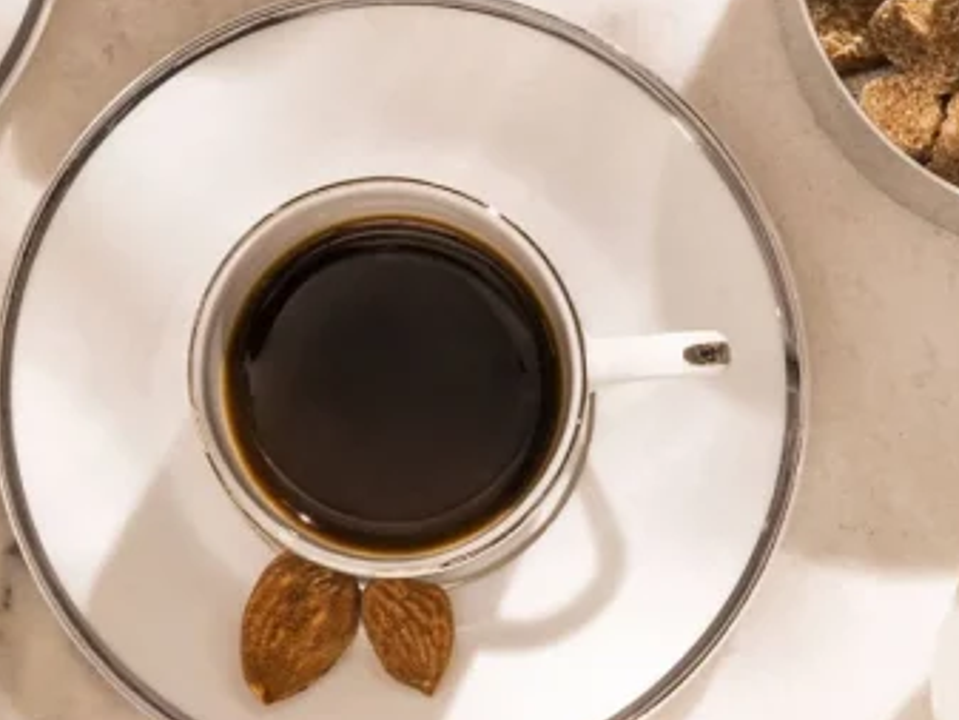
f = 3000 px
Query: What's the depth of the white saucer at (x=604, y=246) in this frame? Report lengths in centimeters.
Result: 47.9
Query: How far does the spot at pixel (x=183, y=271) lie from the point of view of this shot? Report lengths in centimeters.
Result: 48.1
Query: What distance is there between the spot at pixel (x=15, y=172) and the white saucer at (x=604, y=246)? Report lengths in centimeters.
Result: 10.1
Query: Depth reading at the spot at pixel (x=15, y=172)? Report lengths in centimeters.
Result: 50.3
